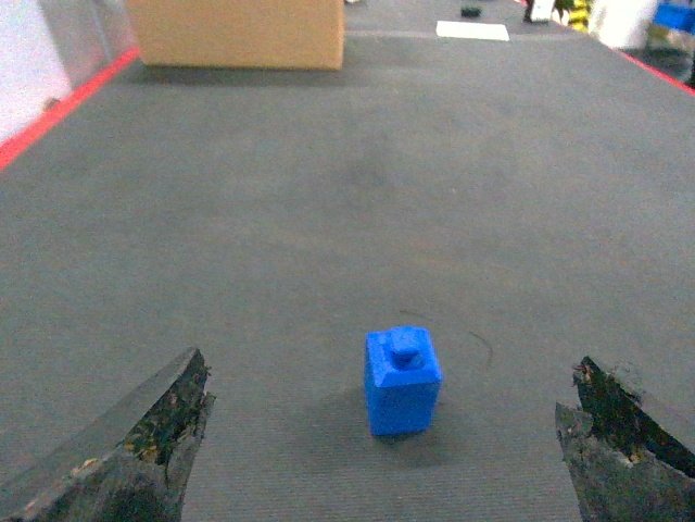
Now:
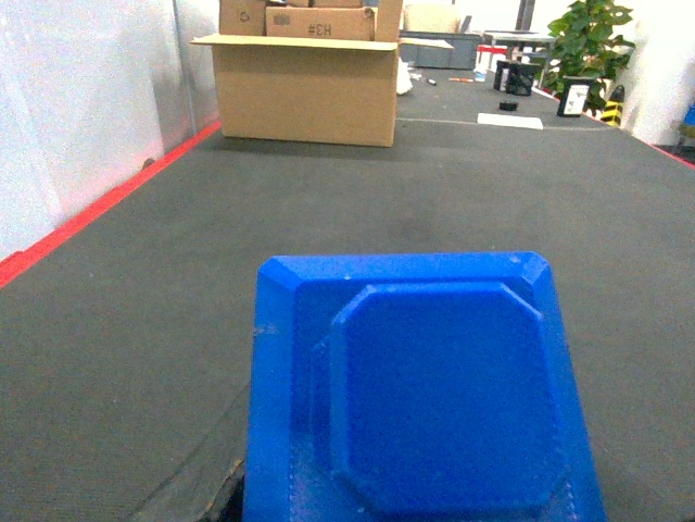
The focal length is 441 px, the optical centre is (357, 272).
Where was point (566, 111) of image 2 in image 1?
[533, 16]
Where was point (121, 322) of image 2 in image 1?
[13, 321]
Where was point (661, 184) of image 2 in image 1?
[633, 101]
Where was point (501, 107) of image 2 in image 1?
[462, 13]
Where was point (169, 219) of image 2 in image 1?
[77, 177]
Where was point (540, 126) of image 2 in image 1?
[505, 36]
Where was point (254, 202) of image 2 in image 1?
[180, 149]
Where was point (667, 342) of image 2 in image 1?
[640, 294]
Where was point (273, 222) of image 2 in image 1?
[201, 174]
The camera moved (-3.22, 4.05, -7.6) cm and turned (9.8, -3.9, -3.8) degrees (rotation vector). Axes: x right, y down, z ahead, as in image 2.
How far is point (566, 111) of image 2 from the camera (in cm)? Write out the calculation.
In image 1: (533, 16)
Lens distortion: small
Corrected for the turn = (533, 16) rotated by (-9.8, 3.9, 3.8) degrees = (567, 115)
Disparity in y = 115 − 111 = 4 px, too small to triangulate
Estimated depth ≈ 160.2 cm
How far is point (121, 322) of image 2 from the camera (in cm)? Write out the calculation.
In image 1: (13, 321)
Lens distortion: small
Corrected for the turn = (13, 321) rotated by (-9.8, 3.9, 3.8) degrees = (45, 373)
Disparity in x = 45 − 121 = -76 px
Pixels from centre = 45 − 357 = -312 px
Depth = (focal length × move right − pixels from centre × move ahead) / disparity = (441 × (-3.22) − (-312) × (-7.6)) / (-76) = (-1420.02 − 2371.2) / (-76) = -3791.22 / (-76) = 49.9 cm
